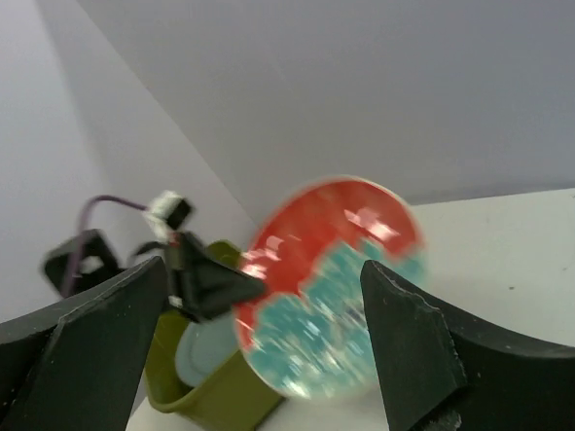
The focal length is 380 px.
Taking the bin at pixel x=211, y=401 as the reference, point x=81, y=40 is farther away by 33.1 centimetres.
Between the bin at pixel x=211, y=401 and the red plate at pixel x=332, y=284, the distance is 32.0 centimetres.
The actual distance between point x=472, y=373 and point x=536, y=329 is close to 54.6 centimetres.
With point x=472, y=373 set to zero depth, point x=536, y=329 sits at 43.9 centimetres.
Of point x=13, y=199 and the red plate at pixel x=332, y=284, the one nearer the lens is the red plate at pixel x=332, y=284.
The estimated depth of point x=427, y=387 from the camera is 8.5 centimetres.
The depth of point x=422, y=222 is 79.0 centimetres.
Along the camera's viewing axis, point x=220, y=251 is 87.5 centimetres out.
